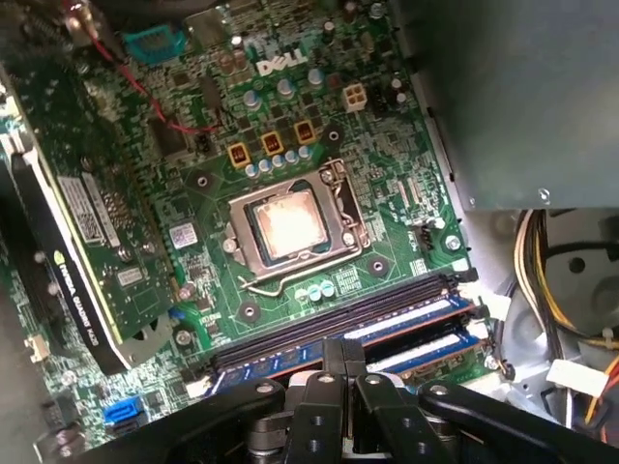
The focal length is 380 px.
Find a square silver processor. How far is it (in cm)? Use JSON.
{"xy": [291, 224], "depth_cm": 20.4}
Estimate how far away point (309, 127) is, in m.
0.201
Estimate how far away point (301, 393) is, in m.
0.116
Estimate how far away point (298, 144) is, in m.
0.207
